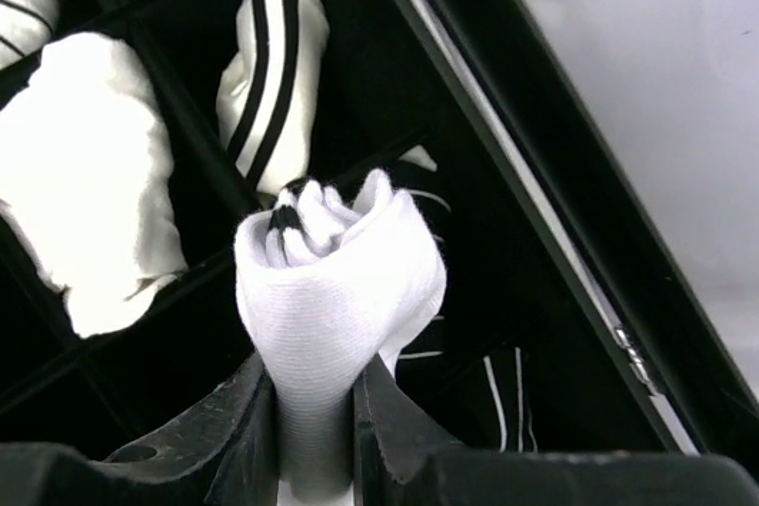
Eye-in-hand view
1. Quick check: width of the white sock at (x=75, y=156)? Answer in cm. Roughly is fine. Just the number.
6
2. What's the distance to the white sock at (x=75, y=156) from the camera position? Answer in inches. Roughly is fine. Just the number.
7
